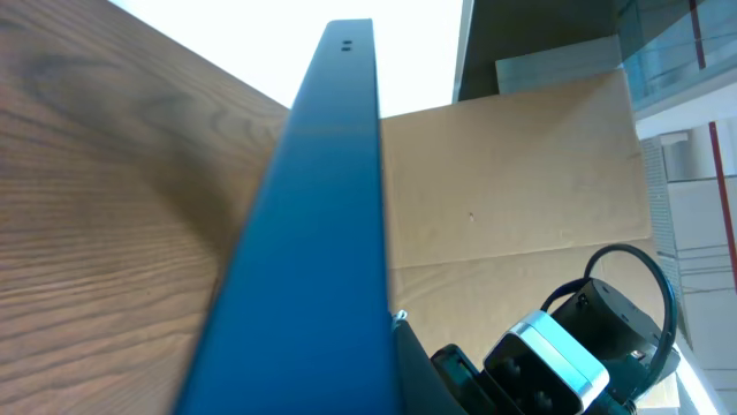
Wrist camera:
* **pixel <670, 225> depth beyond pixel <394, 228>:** 68 in
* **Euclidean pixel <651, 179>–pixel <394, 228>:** 107 in
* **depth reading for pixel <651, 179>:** 109 in
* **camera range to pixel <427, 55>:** 26 in
